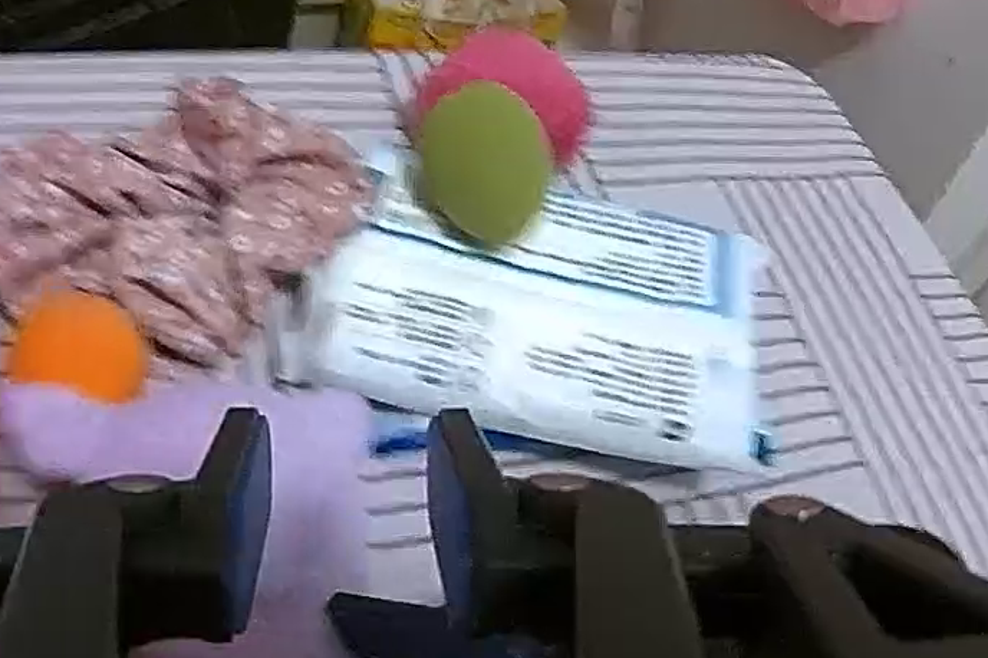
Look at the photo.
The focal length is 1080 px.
(1) Camera's view: is rightward or leftward the way to push the orange ball near 76,344 so it ends up touching the green ball near 483,168?
Solution: rightward
(2) If a sideways scanning beam hits the green ball near 483,168 after the orange ball near 76,344, is it travelling toward the left or right?
Solution: right
(3) To slide the floral cloth near 181,204 away from the centre of the photo, which side of it should you push on, left or right?
Solution: right
